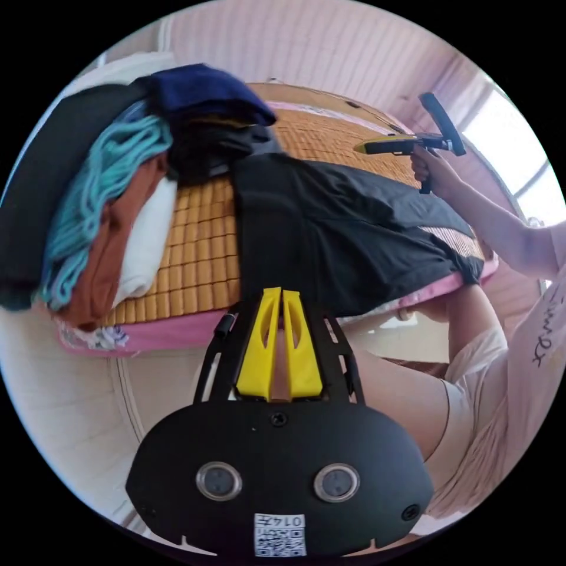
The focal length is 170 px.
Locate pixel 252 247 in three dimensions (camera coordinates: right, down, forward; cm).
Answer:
(-5.2, -6.7, 26.4)

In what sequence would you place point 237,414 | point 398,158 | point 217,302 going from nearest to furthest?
point 237,414
point 217,302
point 398,158

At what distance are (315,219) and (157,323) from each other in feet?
1.073

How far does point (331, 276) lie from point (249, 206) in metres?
0.195

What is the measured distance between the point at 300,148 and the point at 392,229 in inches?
13.69

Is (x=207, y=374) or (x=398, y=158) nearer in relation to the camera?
(x=207, y=374)

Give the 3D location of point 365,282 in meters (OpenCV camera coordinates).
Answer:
(0.145, -0.012, 0.278)

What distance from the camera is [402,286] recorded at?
0.291m

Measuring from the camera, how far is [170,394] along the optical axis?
1.953 feet

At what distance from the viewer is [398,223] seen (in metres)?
0.329

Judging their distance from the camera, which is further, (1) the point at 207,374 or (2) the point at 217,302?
(2) the point at 217,302

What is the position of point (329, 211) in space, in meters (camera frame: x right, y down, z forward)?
(0.089, -0.151, 0.298)

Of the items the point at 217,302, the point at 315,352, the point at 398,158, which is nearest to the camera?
the point at 315,352

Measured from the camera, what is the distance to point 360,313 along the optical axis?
268 millimetres

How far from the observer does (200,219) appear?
27.2 cm

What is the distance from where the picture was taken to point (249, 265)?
257mm

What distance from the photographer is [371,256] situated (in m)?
0.291

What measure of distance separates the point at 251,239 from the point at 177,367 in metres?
0.738

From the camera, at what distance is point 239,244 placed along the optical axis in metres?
0.268

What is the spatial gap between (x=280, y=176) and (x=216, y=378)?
14.79 inches

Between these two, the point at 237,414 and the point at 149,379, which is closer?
the point at 237,414

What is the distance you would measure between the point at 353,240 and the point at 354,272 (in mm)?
64

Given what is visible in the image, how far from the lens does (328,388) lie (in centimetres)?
6.0
